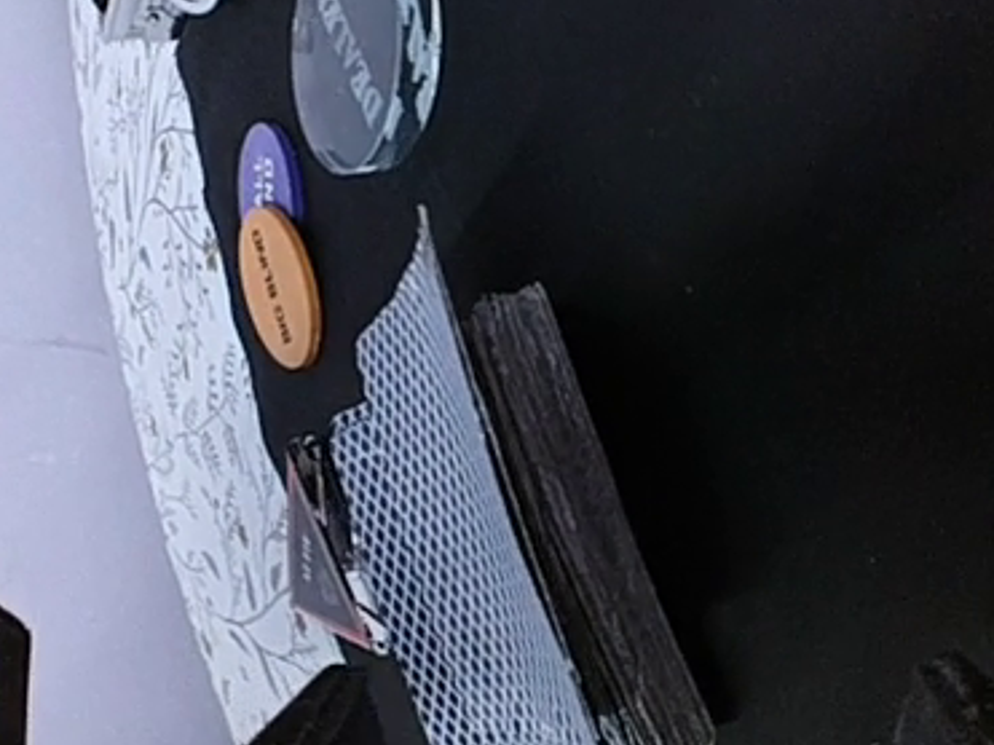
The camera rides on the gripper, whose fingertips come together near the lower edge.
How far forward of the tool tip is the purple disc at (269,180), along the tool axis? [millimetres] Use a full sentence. Along where the gripper points, the separation between its tips and the purple disc at (269,180) is 178 mm.
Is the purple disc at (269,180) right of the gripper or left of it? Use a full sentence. In this image, the purple disc at (269,180) sits on the gripper's left.
